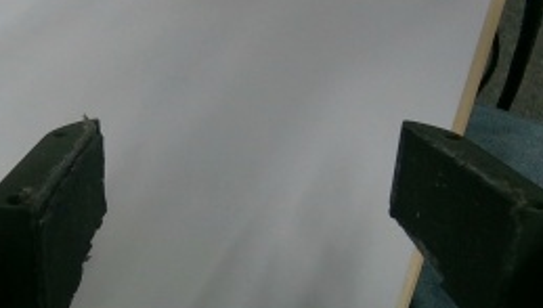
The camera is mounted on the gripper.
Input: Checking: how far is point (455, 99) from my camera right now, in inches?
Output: 7
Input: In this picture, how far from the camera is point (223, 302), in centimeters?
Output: 14
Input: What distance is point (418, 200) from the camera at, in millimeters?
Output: 99
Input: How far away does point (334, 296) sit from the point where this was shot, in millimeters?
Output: 144
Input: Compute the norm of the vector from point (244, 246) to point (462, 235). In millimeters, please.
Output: 79
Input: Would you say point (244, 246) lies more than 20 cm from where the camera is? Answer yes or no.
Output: No
